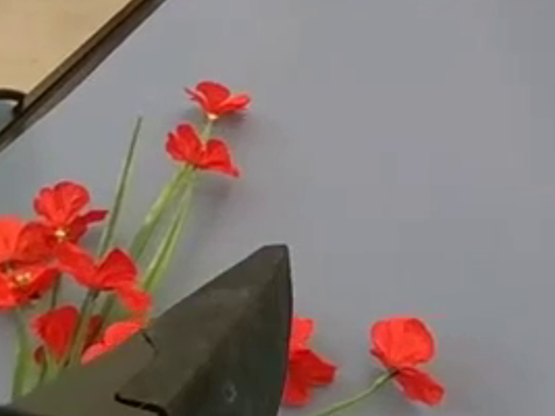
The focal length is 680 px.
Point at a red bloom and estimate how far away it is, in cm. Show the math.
Location: (402, 338)
Edges: (398, 316), (413, 400)
Size in pixels = sqrt((413 - 398)**2 + (400 - 316)**2) = 85 px
Actual size ~ 3.1 cm
Depth = focal length * actual size / size in pixels = 680 * 3.1 / 85 = 24.8 cm
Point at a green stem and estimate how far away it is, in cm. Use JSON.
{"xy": [344, 406], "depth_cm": 24.6}
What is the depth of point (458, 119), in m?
0.358
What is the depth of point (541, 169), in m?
0.337
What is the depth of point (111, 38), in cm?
39.0
